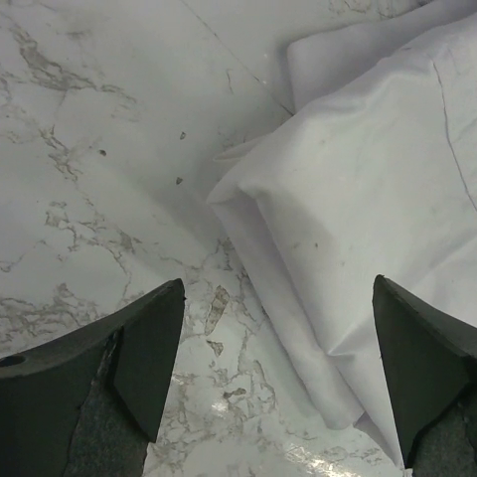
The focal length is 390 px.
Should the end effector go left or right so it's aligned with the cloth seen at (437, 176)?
It's right for the cloth seen at (437, 176).
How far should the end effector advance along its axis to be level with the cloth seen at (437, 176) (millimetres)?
Still 87 millimetres.
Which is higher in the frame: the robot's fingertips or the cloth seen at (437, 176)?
The cloth seen at (437, 176) is higher in the frame.
